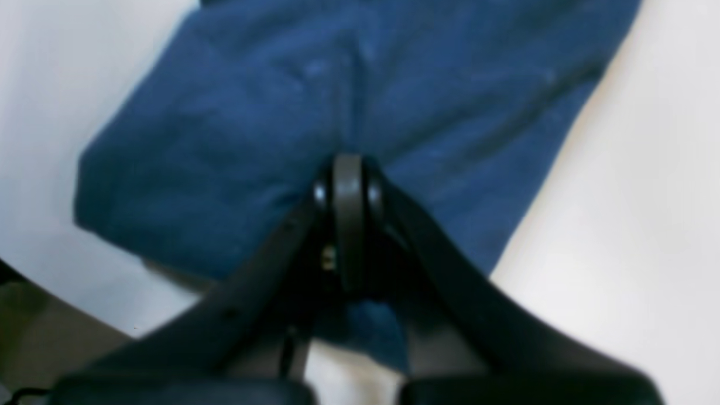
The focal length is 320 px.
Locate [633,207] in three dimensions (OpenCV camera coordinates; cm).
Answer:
(11.5, 0.2, 13.5)

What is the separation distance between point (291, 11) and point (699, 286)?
0.670 feet

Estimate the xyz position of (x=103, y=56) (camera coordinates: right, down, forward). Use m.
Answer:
(-0.115, -0.065, 0.142)

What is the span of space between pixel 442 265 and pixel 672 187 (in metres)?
0.133

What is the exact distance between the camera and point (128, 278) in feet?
0.488

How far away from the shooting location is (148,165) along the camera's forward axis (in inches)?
4.85

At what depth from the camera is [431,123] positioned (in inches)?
4.85

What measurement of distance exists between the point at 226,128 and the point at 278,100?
0.88 inches

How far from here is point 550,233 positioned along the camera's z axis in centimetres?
13.7

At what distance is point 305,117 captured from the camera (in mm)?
123

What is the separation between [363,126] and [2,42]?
171 millimetres

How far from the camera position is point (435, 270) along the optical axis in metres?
0.067

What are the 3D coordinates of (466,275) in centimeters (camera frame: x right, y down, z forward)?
(2.2, 1.5, 6.5)

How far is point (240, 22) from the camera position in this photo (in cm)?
12.3

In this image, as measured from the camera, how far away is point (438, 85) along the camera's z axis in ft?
0.403

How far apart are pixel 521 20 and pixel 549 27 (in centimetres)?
1.2

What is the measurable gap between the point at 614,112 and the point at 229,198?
0.162 meters

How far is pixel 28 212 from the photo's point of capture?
0.149 m
